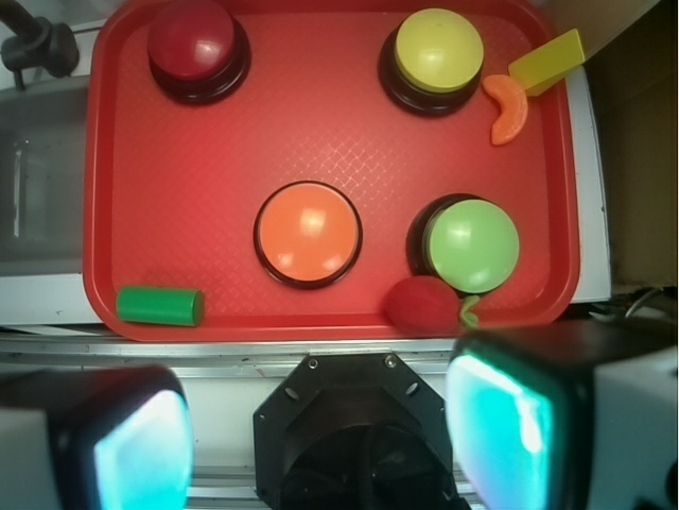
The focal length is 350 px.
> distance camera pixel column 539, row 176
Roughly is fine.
29 cm
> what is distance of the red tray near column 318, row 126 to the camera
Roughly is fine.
29 cm
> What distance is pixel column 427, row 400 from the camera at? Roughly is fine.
26 cm
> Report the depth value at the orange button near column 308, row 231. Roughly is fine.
26 cm
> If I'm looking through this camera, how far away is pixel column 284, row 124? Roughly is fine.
29 cm
